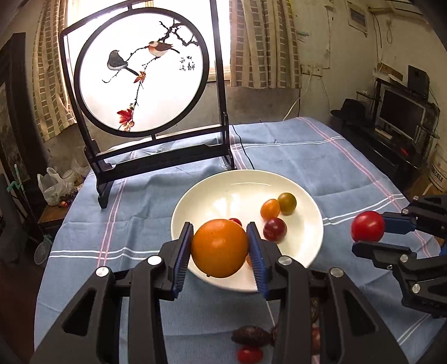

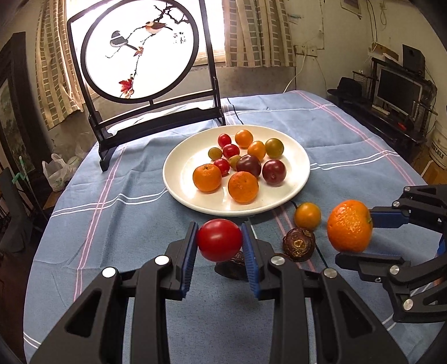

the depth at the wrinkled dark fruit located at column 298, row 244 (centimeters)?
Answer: About 18.4 centimetres.
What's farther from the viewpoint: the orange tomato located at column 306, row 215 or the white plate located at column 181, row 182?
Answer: The white plate.
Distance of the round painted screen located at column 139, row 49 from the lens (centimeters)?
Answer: About 29.6 centimetres.
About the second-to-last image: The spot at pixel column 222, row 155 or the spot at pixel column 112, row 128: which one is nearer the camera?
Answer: The spot at pixel column 112, row 128.
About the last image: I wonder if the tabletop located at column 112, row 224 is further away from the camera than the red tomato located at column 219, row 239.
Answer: Yep.
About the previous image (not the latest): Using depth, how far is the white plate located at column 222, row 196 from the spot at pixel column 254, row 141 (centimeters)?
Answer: About 26.7 centimetres.
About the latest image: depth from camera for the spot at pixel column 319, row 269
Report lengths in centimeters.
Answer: About 17.1 centimetres.
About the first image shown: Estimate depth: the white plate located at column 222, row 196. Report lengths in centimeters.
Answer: About 35.8 centimetres.
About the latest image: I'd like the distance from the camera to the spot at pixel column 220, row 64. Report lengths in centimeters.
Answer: About 92.8 centimetres.
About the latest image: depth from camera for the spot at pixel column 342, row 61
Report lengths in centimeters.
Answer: About 91.7 centimetres.
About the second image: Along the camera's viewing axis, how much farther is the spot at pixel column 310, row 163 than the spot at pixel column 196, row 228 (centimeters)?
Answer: About 20.1 centimetres.
